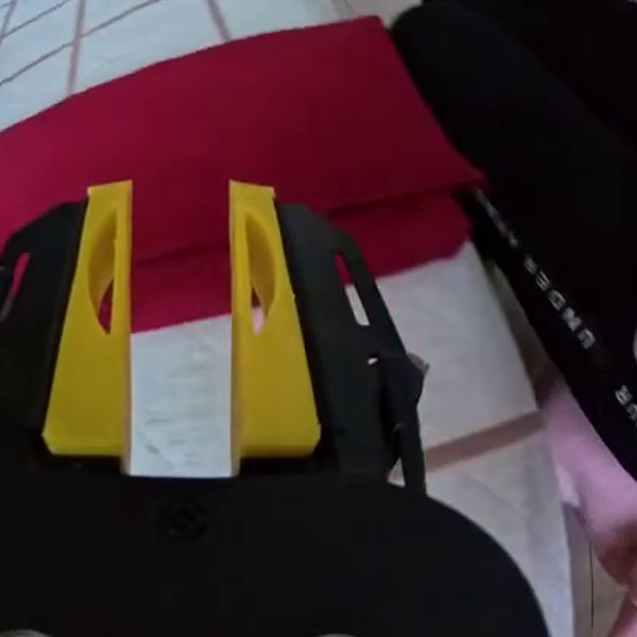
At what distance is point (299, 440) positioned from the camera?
0.240ft

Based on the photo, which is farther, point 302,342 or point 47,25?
point 47,25

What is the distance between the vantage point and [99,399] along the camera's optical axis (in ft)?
0.219

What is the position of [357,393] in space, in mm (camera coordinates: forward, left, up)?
(81, -7, -14)

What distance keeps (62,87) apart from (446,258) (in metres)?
0.448

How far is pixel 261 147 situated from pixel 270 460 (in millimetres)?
253

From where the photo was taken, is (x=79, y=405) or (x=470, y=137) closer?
(x=79, y=405)

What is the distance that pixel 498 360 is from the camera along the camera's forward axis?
249mm

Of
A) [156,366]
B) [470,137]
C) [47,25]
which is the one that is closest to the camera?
[156,366]

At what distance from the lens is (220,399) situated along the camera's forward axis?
0.796 feet

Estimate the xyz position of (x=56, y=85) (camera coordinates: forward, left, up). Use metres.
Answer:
(0.382, 0.300, 0.270)

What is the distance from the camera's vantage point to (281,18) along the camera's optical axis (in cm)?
35.8

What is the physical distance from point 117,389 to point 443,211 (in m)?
0.237

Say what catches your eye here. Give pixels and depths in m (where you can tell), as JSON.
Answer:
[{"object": "quilted bed", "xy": [144, 12], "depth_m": 0.403}, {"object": "red shirt", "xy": [190, 158]}]

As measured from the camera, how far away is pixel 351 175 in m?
0.268

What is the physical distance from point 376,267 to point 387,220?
0.032 meters

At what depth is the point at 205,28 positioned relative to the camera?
1.202 ft

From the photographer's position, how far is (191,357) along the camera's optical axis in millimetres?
250
